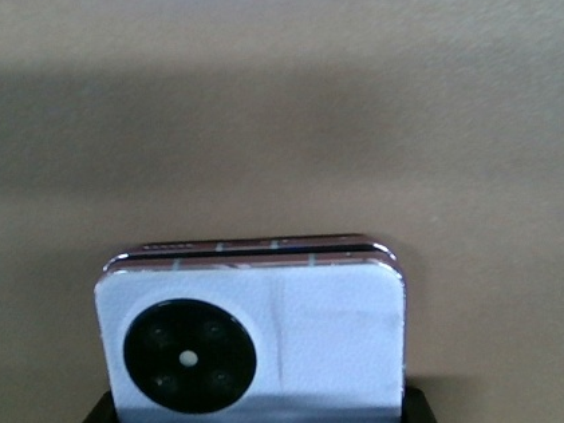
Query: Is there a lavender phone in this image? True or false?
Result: true
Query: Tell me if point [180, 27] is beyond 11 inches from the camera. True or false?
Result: false
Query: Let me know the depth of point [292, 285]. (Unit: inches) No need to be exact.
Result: 5 inches
